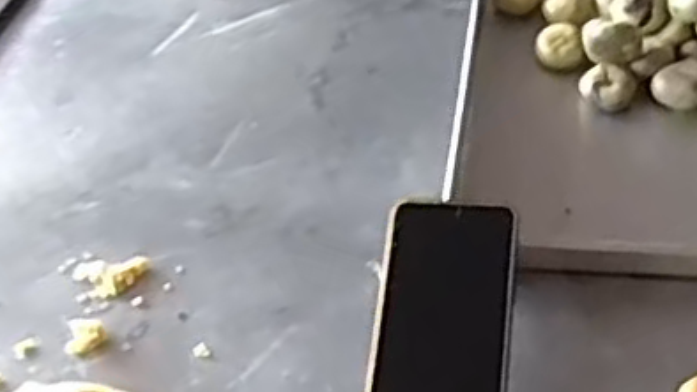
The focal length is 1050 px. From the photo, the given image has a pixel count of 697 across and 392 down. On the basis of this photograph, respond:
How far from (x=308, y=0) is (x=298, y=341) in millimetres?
349

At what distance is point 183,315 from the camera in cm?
65.8

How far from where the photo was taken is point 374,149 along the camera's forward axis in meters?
0.75

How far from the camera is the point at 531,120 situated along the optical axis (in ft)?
2.46

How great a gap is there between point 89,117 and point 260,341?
257mm

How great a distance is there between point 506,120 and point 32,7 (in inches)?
16.64

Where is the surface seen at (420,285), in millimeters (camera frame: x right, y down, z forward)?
(41, 51, 594)

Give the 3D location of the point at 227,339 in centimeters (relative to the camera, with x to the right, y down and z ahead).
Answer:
(-7.2, 8.7, 64.2)

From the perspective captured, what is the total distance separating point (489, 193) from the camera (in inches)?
27.82

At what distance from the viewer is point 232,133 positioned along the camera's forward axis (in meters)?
0.77

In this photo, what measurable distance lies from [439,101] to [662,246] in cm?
21.3

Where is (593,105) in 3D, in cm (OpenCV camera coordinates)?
(17.7, -6.6, 74.4)

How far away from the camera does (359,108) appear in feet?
2.57

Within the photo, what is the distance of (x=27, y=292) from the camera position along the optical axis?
686 millimetres

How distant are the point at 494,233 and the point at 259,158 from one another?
205 mm

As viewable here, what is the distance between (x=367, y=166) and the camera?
734mm

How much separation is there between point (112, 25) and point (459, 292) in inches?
16.86

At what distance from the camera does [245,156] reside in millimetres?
754
